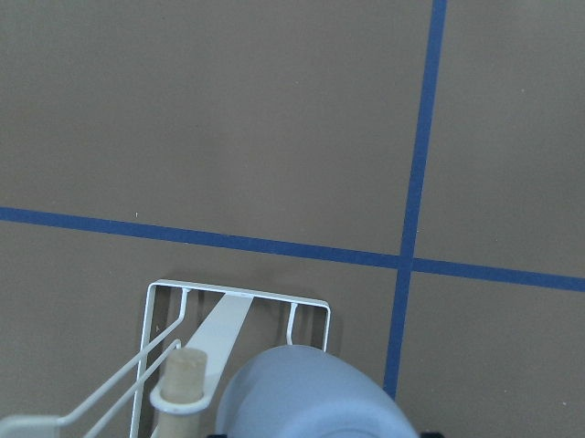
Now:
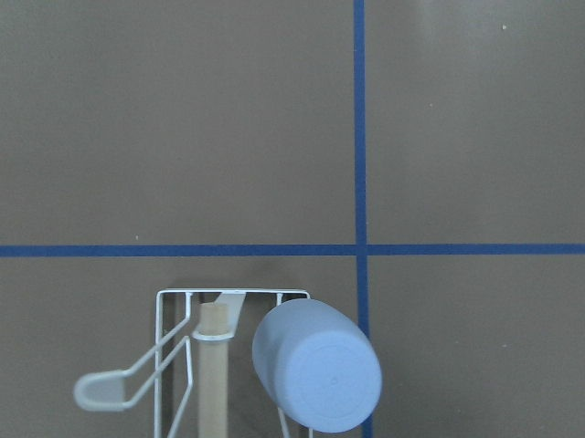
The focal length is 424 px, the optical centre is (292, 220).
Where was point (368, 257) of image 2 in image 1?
[413, 274]
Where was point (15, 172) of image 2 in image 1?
[0, 117]
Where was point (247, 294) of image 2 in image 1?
[255, 299]
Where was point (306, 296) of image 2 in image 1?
[327, 310]
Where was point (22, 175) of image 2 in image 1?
[8, 122]
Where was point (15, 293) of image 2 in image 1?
out of view
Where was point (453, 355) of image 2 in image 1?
[499, 405]
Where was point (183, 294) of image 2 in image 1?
[179, 289]
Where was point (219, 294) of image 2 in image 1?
[222, 295]
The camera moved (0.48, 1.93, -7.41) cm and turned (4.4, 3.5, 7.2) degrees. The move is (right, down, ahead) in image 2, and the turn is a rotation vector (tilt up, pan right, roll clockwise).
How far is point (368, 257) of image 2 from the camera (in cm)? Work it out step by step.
Same point in image 1: (413, 274)
Lens distortion: small
Corrected for the turn = (413, 274) rotated by (-4.4, -3.5, -7.2) degrees = (394, 292)
Disparity in y = 292 − 257 = 35 px
Pixels from centre = 292 − 220 = 72 px
Depth = (focal length × move down − pixels from centre × move ahead) / disparity = (424 × 1.93 − 72 × (-7.41)) / 35 = (818.32 − (-533.52)) / 35 = 1351.84 / 35 = 38.6 cm
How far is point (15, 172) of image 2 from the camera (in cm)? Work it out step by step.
Same point in image 1: (0, 117)
Lens distortion: small
Corrected for the turn = (0, 117) rotated by (-4.4, -3.5, -7.2) degrees = (-45, 187)
Disparity in x = -45 − 15 = -60 px
Pixels from centre = -45 − 292 = -337 px
Depth = (focal length × move right − pixels from centre × move ahead) / disparity = (424 × 0.48 − (-337) × (-7.41)) / (-60) = (203.52 − 2497.17) / (-60) = -2293.65 / (-60) = 38.2 cm
